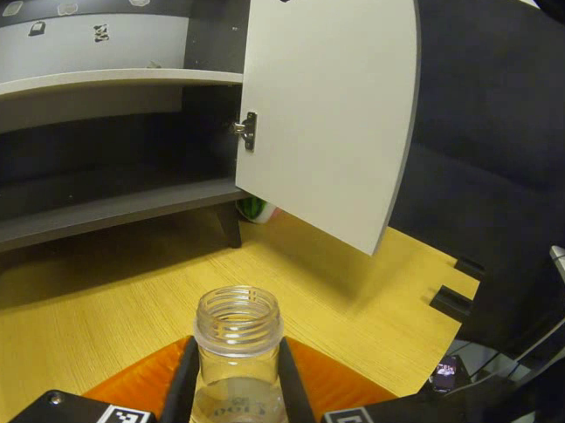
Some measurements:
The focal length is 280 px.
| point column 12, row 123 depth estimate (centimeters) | 29.0 |
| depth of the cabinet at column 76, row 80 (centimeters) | 19.7 |
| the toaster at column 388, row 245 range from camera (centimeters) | Toaster not visible. |
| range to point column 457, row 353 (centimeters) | 87.1 |
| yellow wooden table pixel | column 76, row 316 |
